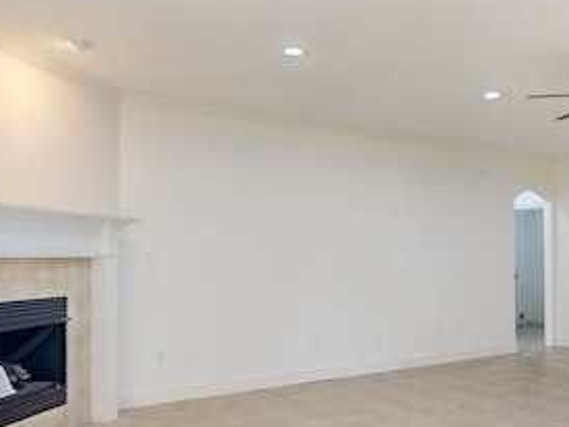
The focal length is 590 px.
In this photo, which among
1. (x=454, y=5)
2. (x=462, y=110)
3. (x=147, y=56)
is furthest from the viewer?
(x=462, y=110)

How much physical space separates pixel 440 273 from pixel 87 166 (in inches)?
166

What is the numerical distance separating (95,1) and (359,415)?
364 centimetres

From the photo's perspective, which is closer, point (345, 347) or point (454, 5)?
point (454, 5)

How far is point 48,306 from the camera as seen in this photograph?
4881 mm

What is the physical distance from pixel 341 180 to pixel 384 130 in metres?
0.77

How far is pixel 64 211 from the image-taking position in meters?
4.69

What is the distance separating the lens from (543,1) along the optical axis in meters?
3.27

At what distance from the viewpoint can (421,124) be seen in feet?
21.1

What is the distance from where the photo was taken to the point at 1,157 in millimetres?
4539

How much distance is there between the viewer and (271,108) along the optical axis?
19.6ft

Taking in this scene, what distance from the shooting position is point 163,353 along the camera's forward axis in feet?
18.8

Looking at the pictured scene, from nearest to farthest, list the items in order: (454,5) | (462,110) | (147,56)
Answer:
1. (454,5)
2. (147,56)
3. (462,110)

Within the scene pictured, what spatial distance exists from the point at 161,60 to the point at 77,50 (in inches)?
22.0

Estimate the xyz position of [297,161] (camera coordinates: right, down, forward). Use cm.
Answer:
(19, -55, 650)

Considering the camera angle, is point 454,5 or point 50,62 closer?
point 454,5

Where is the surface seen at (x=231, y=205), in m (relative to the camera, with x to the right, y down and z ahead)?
(-0.47, -0.07, 6.14)

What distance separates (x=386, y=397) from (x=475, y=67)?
3.18 m

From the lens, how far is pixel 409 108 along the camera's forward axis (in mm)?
5749

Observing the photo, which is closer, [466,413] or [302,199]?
[466,413]

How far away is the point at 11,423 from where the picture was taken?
4.45m

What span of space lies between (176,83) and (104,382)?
101 inches

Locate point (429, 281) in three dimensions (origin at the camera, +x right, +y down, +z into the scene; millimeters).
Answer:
(1857, 862, 7200)
